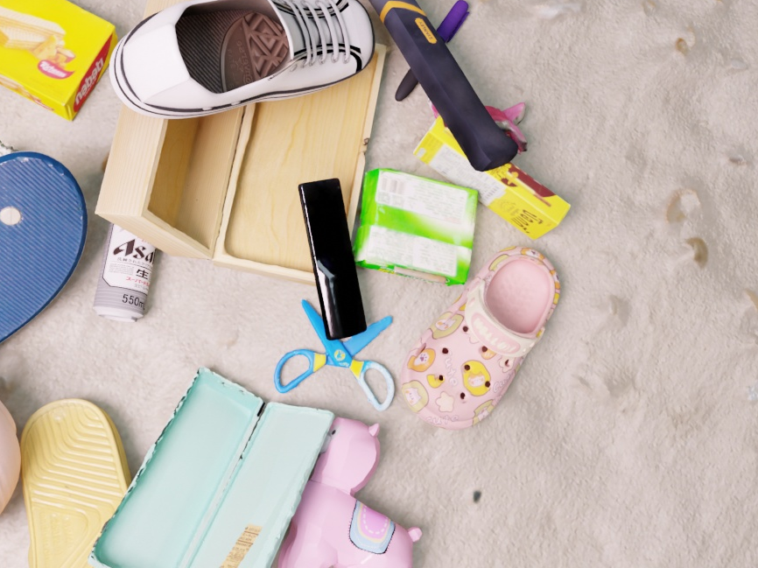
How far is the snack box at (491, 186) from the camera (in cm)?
76.5
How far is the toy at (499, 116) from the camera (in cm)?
78.8
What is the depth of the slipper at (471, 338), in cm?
72.4
